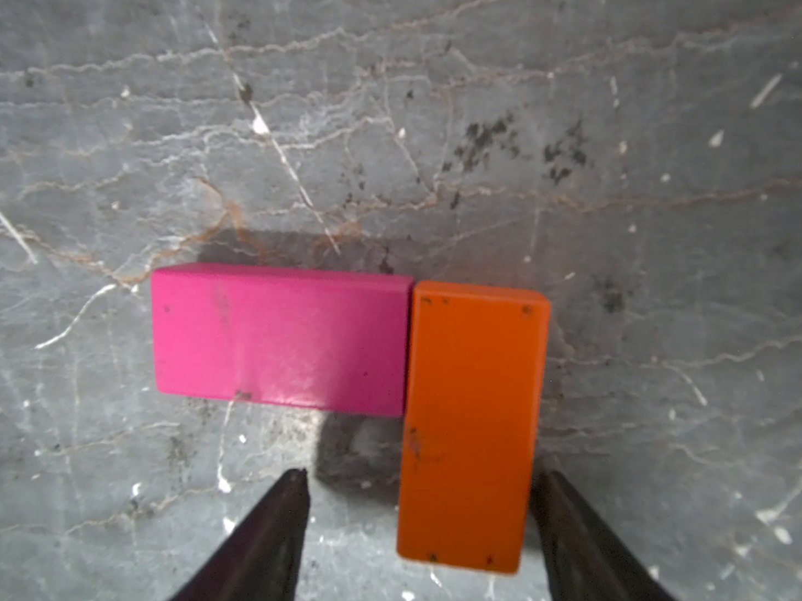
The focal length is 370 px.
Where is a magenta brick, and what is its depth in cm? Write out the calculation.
Pixel: (262, 335)
Edges: (153, 330), (406, 347)
Size in the image = √((406 - 153)² + (347 - 330)²) = 254 px
Physical size ≈ 6.0 cm
Depth = focal length · physical size / size in the image = 370 · 6.0 / 254 = 8.7 cm
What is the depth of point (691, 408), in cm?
9.0
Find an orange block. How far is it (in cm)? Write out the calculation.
Pixel: (478, 328)
Edges: (452, 565), (483, 286)
Size in the image = √((483 - 452)² + (565 - 286)²) = 281 px
Physical size ≈ 6.1 cm
Depth = focal length · physical size / size in the image = 370 · 6.1 / 281 = 8.0 cm
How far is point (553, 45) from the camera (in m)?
0.084
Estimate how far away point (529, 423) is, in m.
0.080
